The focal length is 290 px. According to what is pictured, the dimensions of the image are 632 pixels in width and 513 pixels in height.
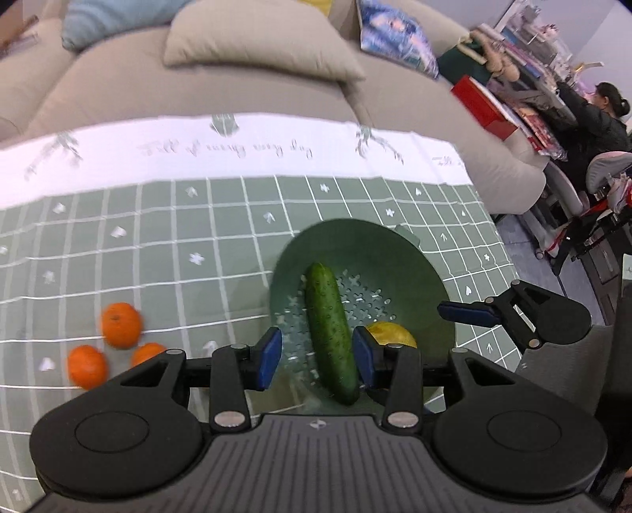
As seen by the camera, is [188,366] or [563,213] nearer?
[188,366]

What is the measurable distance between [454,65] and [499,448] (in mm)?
1330

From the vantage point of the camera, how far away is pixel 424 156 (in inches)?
22.69

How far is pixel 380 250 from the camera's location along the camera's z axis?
329mm

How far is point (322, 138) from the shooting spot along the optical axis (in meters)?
0.487

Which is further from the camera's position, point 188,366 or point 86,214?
point 86,214

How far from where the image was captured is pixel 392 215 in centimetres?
44.5

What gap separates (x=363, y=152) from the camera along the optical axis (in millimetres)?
503

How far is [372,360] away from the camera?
10.7cm

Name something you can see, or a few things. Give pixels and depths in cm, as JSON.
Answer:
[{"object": "checked tablecloth", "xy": [157, 245], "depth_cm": 29.9}, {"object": "green colander", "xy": [430, 276], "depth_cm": 31.0}, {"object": "cucumber", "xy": [330, 330], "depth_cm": 28.3}, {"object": "sofa", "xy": [197, 90], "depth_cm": 44.5}]

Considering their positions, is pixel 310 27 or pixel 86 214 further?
pixel 310 27

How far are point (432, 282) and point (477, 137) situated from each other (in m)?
0.730

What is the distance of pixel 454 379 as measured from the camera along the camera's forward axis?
80 mm

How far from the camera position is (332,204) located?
1.360ft

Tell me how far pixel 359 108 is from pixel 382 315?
50.3 cm

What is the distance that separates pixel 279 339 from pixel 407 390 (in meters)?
0.076

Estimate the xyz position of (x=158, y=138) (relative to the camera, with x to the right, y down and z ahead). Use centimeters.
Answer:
(-24.3, -19.2, 37.2)

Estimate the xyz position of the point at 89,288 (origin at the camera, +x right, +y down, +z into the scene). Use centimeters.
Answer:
(-24.6, 2.6, 24.7)
